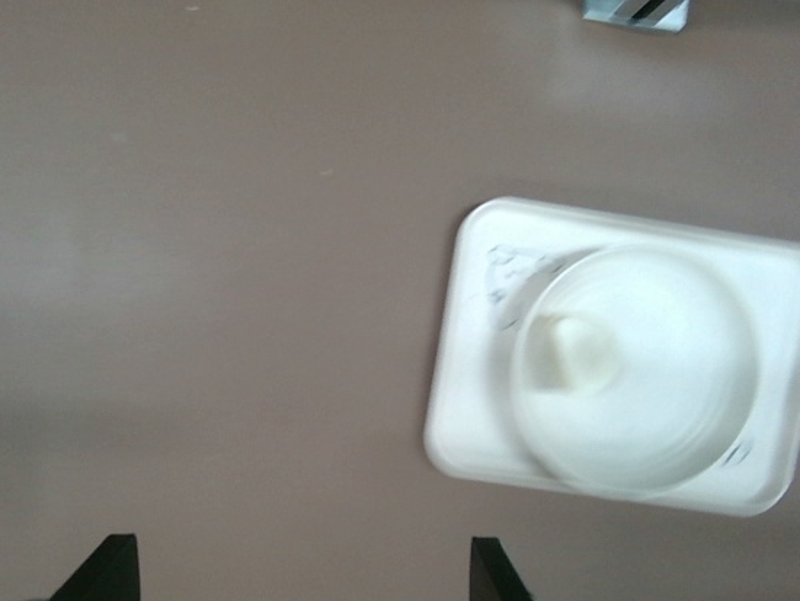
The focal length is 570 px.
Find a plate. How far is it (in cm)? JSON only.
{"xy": [685, 393], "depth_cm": 45.8}
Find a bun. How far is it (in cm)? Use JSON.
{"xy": [575, 354], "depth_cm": 41.3}
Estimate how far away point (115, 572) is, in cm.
13.6
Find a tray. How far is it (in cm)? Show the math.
Position in the image: (472, 437)
Edges: (603, 496), (644, 220)
Apparent size = √((644 - 603)² + (496 - 220)²) = 279 px
Real size ≈ 22.6 cm
Distance = focal length × real size / apparent size = 570 × 22.6 / 279 = 46.2 cm
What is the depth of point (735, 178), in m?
0.45
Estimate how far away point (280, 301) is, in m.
0.45
